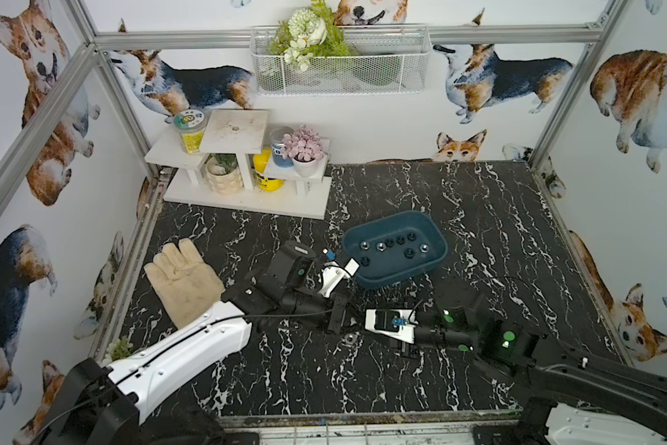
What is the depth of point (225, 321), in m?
0.550
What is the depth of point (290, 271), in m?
0.633
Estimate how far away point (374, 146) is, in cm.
123.4
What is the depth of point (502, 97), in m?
1.110
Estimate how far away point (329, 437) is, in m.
0.780
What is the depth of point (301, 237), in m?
1.077
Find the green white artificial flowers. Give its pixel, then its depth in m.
(311, 30), 0.787 m
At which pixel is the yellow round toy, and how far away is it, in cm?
(261, 160), 106.5 cm
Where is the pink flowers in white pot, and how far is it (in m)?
(303, 146), 0.915 m
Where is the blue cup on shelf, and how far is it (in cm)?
(276, 133), 98.5 cm
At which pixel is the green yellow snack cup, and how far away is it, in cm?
(191, 123), 99.5 cm
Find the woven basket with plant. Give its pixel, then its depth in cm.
(224, 176), 110.5 cm
